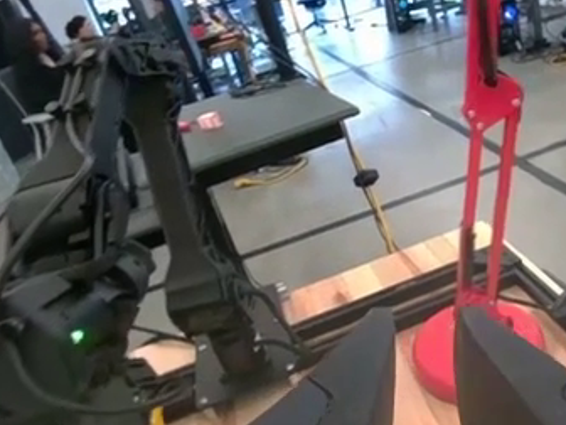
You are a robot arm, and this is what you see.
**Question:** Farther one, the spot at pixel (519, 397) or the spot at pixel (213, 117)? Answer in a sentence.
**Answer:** Depth comparison of the spot at pixel (519, 397) and the spot at pixel (213, 117): the farther is the spot at pixel (213, 117).

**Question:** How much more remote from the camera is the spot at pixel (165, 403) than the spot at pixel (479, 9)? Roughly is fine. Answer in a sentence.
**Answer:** Along the optical axis, the spot at pixel (165, 403) is offset behind the spot at pixel (479, 9) by 258 millimetres.

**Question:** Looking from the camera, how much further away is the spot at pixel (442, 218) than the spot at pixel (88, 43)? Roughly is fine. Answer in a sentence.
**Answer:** The depth gap between the spot at pixel (88, 43) and the farther spot at pixel (442, 218) is 2027 millimetres.

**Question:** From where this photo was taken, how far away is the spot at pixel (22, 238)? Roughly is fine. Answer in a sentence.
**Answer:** The depth at the spot at pixel (22, 238) is 413 millimetres.

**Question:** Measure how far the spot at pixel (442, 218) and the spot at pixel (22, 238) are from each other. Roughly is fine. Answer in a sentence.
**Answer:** The estimated distance from the spot at pixel (22, 238) to the spot at pixel (442, 218) is 2365 millimetres.

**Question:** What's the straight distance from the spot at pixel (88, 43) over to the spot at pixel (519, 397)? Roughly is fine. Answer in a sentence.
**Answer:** Going straight from the spot at pixel (88, 43) to the spot at pixel (519, 397) covers 555 millimetres.

